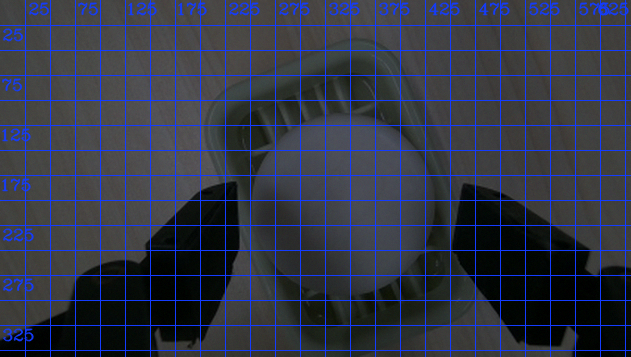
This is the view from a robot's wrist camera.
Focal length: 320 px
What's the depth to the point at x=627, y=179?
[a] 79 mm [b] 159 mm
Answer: b
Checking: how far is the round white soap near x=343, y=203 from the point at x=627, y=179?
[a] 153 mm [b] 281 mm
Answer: a
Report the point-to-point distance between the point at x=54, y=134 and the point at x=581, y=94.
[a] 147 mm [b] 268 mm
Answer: b
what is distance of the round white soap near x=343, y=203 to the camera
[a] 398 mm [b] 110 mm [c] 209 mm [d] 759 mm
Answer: b
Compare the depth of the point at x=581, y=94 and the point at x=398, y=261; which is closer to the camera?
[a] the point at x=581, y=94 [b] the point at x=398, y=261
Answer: b
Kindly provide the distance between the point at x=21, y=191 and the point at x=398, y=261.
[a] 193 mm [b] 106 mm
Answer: a
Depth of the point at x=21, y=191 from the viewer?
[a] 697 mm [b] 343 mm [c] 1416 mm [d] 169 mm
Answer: d
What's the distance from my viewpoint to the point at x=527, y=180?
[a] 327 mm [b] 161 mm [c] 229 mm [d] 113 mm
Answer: b
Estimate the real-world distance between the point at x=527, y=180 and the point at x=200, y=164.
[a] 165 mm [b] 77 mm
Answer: a
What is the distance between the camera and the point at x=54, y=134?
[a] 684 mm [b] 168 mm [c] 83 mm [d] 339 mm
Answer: b
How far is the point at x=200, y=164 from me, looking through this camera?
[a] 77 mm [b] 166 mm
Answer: b
